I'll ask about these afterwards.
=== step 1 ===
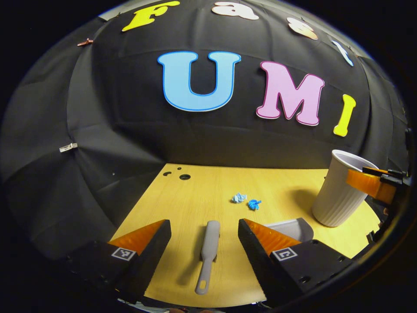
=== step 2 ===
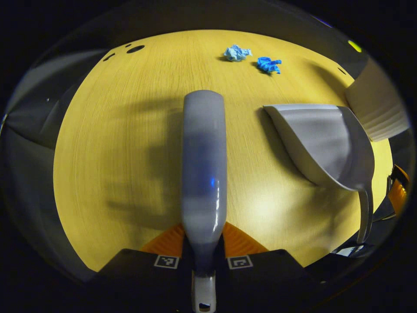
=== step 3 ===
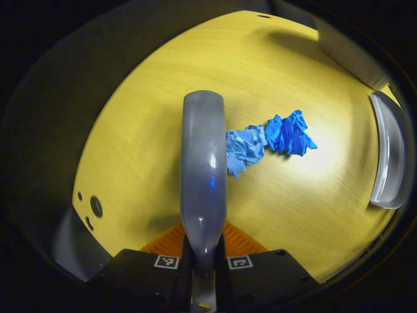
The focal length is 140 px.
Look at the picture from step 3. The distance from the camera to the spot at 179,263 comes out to 6.1 cm.
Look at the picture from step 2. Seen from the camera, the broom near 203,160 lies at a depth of 11.0 cm.
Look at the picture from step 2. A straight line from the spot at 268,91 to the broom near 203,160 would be 17.5 cm long.
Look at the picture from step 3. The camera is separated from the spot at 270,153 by 14.4 cm.
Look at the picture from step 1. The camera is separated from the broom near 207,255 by 22.1 cm.
